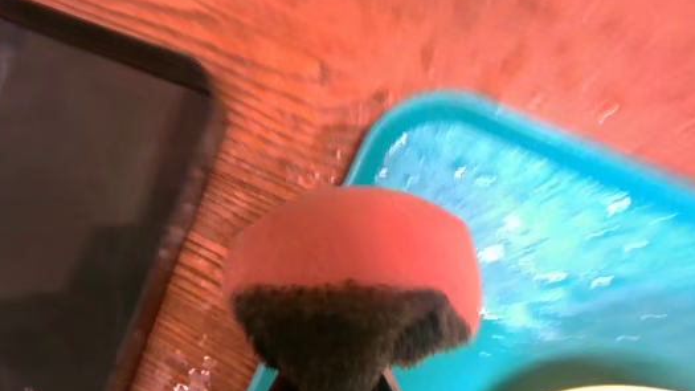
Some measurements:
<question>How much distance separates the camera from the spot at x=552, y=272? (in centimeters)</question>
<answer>24 centimeters</answer>
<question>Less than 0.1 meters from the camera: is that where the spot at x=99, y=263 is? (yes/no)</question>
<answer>no</answer>
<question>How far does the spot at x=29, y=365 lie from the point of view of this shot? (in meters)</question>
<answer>0.25 meters</answer>
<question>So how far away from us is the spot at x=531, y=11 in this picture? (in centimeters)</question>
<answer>25 centimeters</answer>
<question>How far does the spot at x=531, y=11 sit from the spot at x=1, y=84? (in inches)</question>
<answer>13 inches</answer>
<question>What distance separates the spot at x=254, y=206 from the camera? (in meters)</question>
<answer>0.25 meters</answer>
